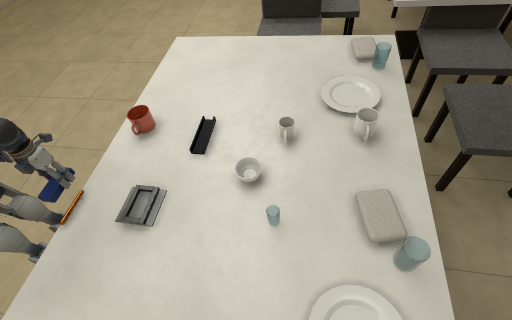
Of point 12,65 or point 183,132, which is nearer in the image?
point 183,132

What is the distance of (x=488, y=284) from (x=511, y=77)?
180.4cm

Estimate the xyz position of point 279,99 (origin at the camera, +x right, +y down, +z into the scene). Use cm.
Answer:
(11.1, -28.7, 133.2)

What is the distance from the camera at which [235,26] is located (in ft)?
10.74

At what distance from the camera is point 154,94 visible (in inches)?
57.45

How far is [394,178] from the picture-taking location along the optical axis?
3.319 feet

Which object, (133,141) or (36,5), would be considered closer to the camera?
(133,141)

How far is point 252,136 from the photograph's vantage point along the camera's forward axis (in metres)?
1.21

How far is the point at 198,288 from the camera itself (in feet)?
2.81

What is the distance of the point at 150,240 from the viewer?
3.180 feet

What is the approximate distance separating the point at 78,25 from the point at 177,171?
378.4 centimetres

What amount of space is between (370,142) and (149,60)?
105.94 inches

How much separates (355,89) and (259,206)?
73.6 cm

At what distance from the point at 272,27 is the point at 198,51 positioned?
2.917 feet

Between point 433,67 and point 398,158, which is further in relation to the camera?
point 433,67

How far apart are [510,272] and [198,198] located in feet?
5.36

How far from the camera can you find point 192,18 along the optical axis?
11.511 feet

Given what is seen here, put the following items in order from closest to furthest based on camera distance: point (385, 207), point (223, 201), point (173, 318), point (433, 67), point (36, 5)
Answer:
point (173, 318)
point (385, 207)
point (223, 201)
point (433, 67)
point (36, 5)

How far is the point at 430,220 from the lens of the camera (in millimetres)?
906

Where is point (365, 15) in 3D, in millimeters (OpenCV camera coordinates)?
(1211, -1598, 3108)

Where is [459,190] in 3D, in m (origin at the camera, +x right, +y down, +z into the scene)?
(1.265, 0.190, 1.748)

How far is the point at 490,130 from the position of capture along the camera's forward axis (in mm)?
1434

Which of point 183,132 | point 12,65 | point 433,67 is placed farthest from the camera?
point 12,65
